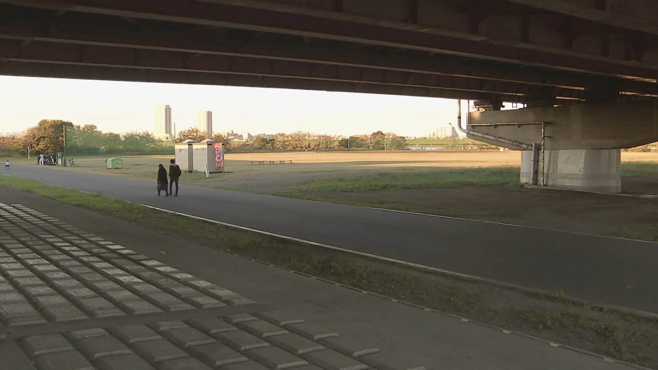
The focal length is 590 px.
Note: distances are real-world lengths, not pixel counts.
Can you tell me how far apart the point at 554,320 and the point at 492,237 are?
23.1 feet

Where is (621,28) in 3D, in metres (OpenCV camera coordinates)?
(7.84, -4.18, 15.78)

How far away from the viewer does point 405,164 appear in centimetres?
6044

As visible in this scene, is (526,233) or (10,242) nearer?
(10,242)

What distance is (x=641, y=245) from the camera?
1273cm

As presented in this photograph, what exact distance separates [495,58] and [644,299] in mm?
9986

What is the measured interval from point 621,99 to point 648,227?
16.4 meters

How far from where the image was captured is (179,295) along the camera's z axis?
24.4 feet

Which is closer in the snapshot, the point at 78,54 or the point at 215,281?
the point at 215,281

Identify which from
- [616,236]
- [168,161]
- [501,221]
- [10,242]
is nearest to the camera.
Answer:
[10,242]

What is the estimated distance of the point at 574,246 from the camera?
12.7 m

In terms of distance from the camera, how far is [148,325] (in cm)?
607

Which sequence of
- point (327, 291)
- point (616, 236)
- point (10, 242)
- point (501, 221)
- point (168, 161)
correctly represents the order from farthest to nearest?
point (168, 161) → point (501, 221) → point (616, 236) → point (10, 242) → point (327, 291)

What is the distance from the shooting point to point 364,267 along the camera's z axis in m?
10.1

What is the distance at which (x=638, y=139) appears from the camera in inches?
1086

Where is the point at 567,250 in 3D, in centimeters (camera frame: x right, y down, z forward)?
(491, 136, 1212)

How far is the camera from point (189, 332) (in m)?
5.86

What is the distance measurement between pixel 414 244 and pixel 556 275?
3.60 meters

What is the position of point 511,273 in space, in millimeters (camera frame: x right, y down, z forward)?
(3070, 1487, 9891)

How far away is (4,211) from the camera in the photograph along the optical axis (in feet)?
58.3

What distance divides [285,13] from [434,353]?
9.23 meters

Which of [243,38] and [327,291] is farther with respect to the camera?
[243,38]

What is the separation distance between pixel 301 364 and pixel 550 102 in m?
30.6
